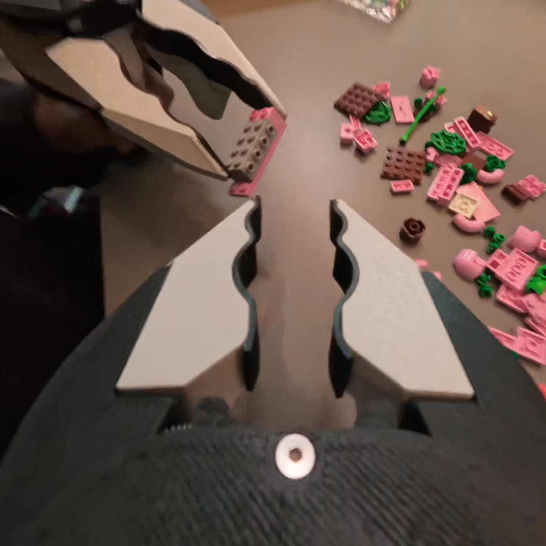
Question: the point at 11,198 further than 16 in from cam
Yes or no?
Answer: no

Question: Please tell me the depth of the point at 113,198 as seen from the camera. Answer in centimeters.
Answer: I'd estimate 25.9 cm.

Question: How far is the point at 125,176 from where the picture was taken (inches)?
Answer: It's about 10.5 in away.

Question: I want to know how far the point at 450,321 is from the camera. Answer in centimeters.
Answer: Roughly 7.6 cm.

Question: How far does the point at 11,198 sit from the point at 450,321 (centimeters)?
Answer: Roughly 31.2 cm.

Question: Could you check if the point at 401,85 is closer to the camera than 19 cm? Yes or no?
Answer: no

